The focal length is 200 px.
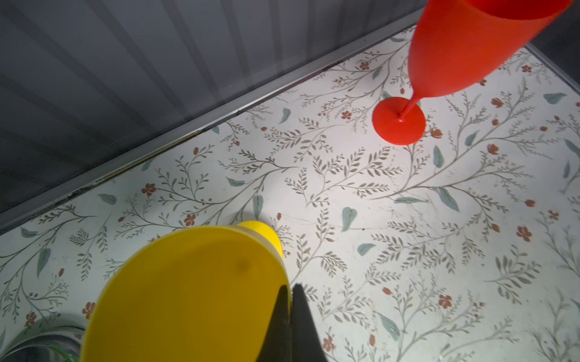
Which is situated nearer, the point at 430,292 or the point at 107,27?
the point at 107,27

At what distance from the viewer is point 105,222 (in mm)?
273

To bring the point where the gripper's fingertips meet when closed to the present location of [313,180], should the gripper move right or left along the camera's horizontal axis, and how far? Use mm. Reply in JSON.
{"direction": "right", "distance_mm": 32}

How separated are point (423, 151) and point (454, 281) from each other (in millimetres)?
154

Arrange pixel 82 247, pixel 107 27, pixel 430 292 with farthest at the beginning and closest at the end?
pixel 82 247, pixel 430 292, pixel 107 27

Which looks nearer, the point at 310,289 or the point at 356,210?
the point at 310,289

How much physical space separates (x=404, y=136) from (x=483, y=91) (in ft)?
0.48

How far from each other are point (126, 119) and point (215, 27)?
0.568ft

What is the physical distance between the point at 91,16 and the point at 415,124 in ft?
1.25

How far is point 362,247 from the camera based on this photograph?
250 millimetres

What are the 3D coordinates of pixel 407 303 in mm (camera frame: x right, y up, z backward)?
(133, -130, -230)

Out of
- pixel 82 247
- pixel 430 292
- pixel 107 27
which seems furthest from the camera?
pixel 82 247

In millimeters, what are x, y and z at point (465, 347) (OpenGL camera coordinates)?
(187, -165, -216)

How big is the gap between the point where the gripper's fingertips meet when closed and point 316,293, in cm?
16.4

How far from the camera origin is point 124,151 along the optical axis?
32.9 centimetres

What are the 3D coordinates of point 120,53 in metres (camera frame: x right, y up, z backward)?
(-0.183, 0.130, -0.220)

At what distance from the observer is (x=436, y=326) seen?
0.732ft

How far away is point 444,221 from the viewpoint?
0.25m

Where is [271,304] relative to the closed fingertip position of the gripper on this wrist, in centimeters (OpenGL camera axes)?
(-1.0, -1.7, -2.5)

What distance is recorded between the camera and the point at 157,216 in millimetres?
273

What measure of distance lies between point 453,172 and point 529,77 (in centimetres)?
20.2

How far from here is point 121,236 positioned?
0.876 ft

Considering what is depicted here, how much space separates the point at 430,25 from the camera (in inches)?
6.49

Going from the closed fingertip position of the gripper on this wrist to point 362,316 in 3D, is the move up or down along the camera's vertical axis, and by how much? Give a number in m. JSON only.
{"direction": "down", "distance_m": 0.092}

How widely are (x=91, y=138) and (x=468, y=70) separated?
0.44 m

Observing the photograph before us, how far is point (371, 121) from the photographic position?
299 mm

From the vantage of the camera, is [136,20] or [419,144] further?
[419,144]
